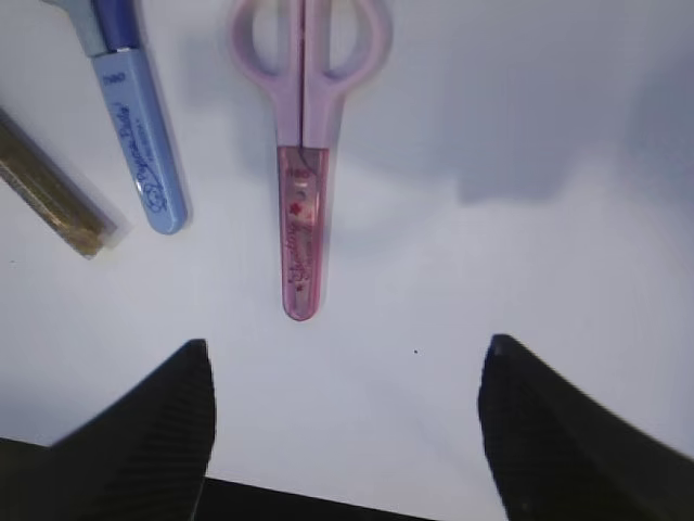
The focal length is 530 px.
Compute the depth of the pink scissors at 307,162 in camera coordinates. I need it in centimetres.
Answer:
18.9 centimetres
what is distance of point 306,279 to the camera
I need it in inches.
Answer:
8.0 inches
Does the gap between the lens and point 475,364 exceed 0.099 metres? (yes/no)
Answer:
yes
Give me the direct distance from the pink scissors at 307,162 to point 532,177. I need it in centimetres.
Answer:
7.8 centimetres
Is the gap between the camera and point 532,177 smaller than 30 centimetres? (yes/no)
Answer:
yes
